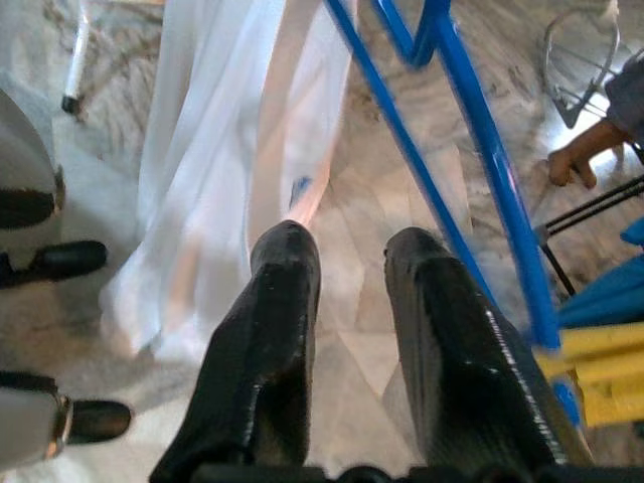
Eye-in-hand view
Operator: In terms of depth, which comes first from the camera: the surface at column 369, row 203 or the surface at column 42, row 419?
Robot: The surface at column 42, row 419 is nearer the lens.
Operator: Is the distance from the camera to the surface at column 352, row 231 greater than the distance to the surface at column 17, row 324? Yes or no?
Robot: Yes.
Operator: Does the surface at column 369, row 445 lie farther from the camera than the surface at column 123, row 28? Yes or no?
Robot: No.
Operator: In the actual world, the surface at column 42, row 419 is how far from the surface at column 352, row 231? A rough figure will do.
Robot: Roughly 75 centimetres.
Operator: Q: distance between the surface at column 369, row 445 and the surface at column 369, row 203? A rough figure will do.
Robot: It comes to 57 centimetres.
